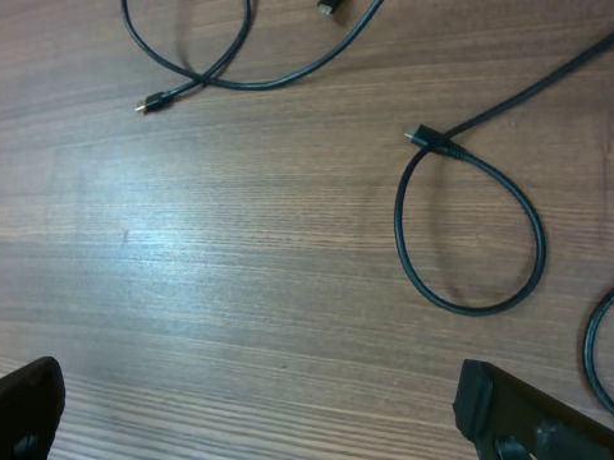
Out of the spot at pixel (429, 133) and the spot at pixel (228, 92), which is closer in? the spot at pixel (429, 133)
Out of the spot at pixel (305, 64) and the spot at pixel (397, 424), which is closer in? the spot at pixel (397, 424)
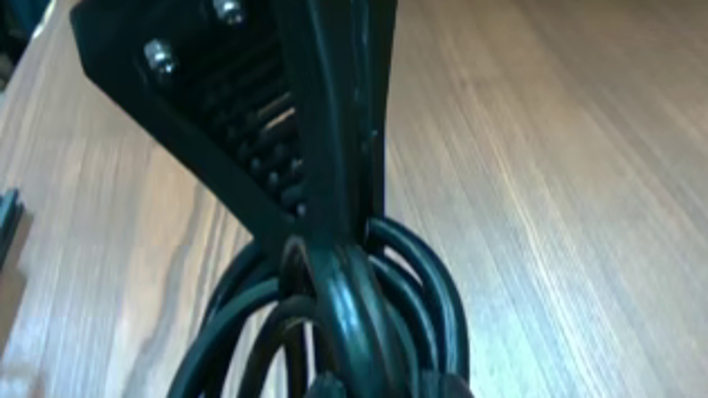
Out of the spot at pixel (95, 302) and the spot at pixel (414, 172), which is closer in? the spot at pixel (95, 302)
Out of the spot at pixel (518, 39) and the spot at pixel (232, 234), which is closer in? the spot at pixel (232, 234)
